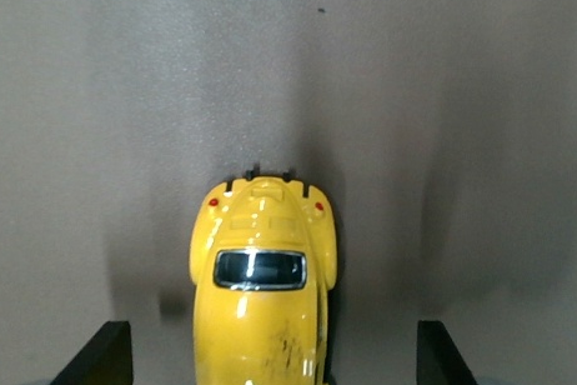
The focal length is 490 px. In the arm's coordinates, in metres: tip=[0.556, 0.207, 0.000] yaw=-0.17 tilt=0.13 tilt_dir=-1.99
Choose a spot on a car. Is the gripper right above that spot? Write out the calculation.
Car: pixel (262, 324)
Where the gripper would land: (275, 329)
Gap right in the picture: about 0.000 m
Gap up in the picture: about 0.020 m
Picture right, in the arm's axes = (cos(yaw), sin(yaw)) = (cos(-0.17), sin(-0.17)) = (0.986, -0.169)
Picture up, in the arm's axes = (-sin(yaw), cos(yaw)) = (0.169, 0.986)
Move = gap right * picture right + gap up * picture up = 0.000 * (0.986, -0.169) + 0.020 * (0.169, 0.986) = (0.003, 0.020) m
New position = tip + move = (0.556, 0.207) + (0.003, 0.020) = (0.559, 0.227) m
Length of the move = sqrt(0.003^2 + 0.020^2) = 0.02022 m
Lined up (within 0.02 m)? 0.02022 >= 0.02, so no
